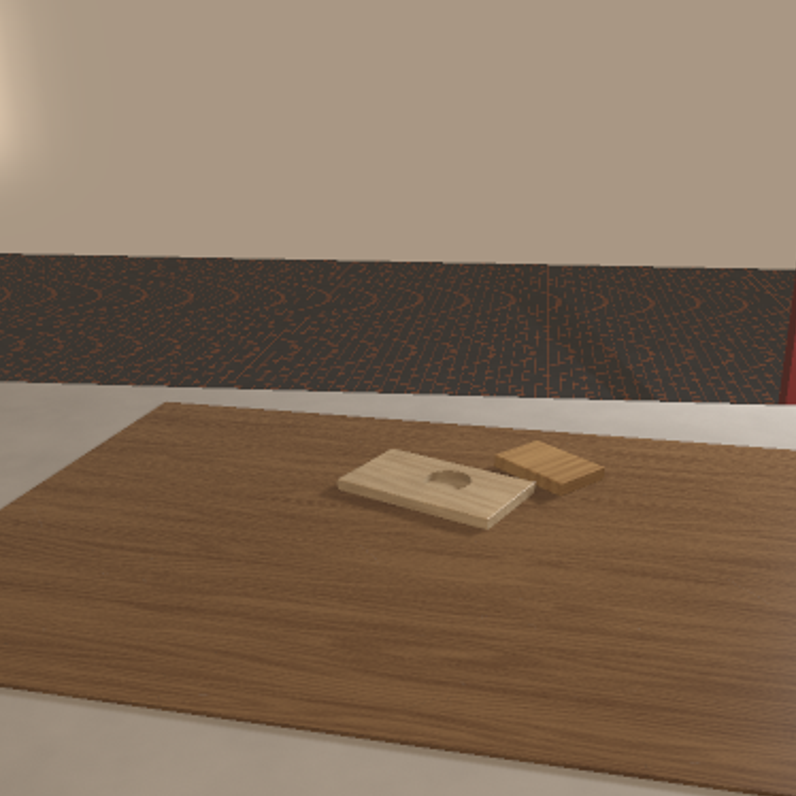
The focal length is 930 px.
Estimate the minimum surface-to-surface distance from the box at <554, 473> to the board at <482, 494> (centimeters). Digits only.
0.8
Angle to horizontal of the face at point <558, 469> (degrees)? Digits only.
1
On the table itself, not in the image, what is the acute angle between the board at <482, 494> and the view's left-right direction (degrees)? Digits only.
35
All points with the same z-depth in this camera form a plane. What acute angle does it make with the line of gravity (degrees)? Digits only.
19
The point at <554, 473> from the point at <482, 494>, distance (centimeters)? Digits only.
6.4
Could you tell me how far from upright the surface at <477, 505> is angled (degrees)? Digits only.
88
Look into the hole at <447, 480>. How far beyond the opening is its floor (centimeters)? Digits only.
0.6
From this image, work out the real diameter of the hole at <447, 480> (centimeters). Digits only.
3.6
